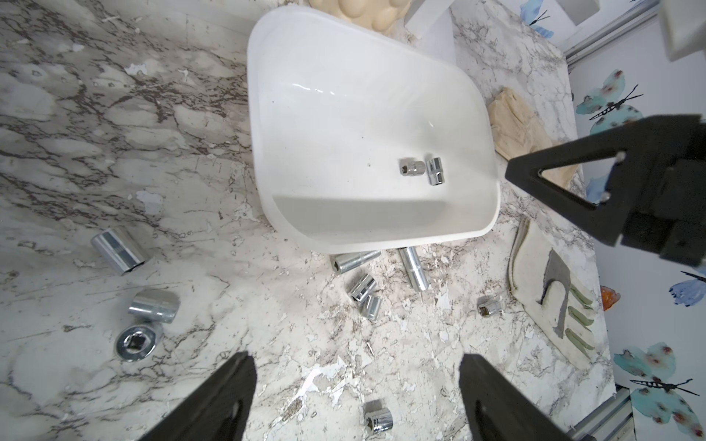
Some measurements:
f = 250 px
How far do the arm's fingertips sit from the small shiny socket at (378, 420)? Answer in a sentence.

From the fingertips, the distance to the small shiny socket at (378, 420) comes to 17.1 centimeters.

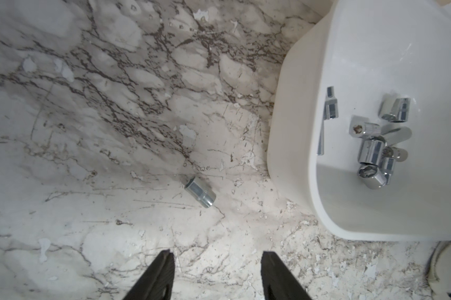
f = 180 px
How far do the arm's fingertips sit from the matt silver socket at (199, 189)? Answer in a sentence.

From the fingertips, the distance to the matt silver socket at (199, 189) comes to 5.4 centimeters.

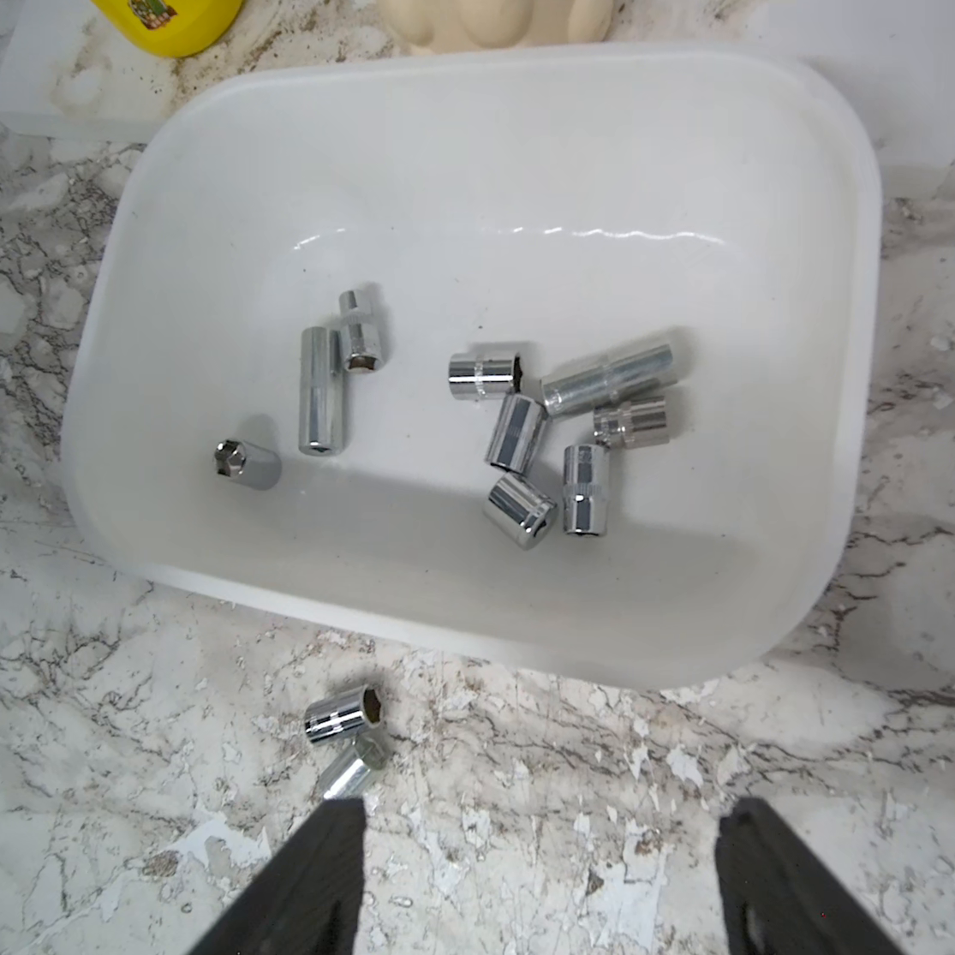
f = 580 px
How far do the arm's fingertips sit from the chrome socket at (519, 508)? Answer in a sentence.

From the fingertips, the distance to the chrome socket at (519, 508) comes to 12.0 centimeters.

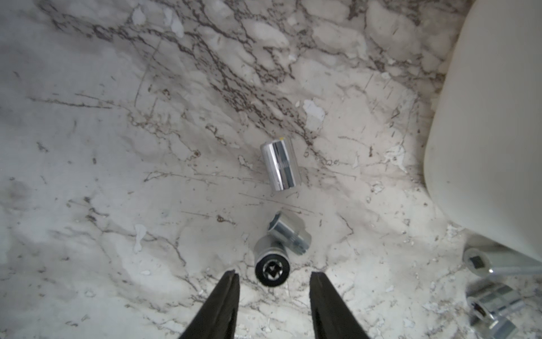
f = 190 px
How far do the arm's fingertips sit from the short socket at (271, 264)? Answer in a sentence.

From the fingertips, the distance to the short socket at (271, 264) comes to 0.8 centimeters.

